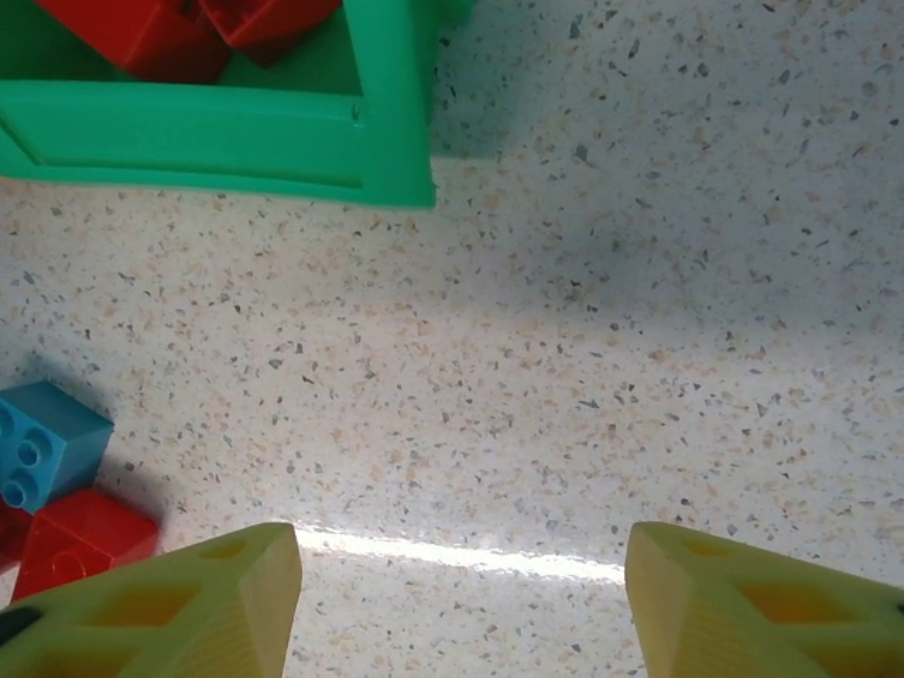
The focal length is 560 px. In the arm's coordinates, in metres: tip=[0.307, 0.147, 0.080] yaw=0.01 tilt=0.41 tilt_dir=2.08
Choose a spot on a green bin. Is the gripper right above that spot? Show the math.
Green bin: pixel (283, 140)
Where the gripper would land: (510, 438)
Offset right in the picture ≈ -0.045 m
Offset up in the picture ≈ 0.077 m
Picture right, in the arm's axes = (cos(yaw), sin(yaw)) = (cos(0.01), sin(0.01)) = (1.000, 0.010)
Picture up, in the arm's axes = (-sin(yaw), cos(yaw)) = (-0.010, 1.000)
Move = offset right × picture right + offset up × picture up = -0.045 × (1.000, 0.010) + 0.077 × (-0.010, 1.000) = (-0.046, 0.077) m
Target = tip + move = (0.307, 0.147) + (-0.046, 0.077) = (0.261, 0.224) m
Length of the move = √((-0.046)² + 0.077²) = 0.090 m
Lined up (within 0.02 m)? 0.090 ≥ 0.02, so no
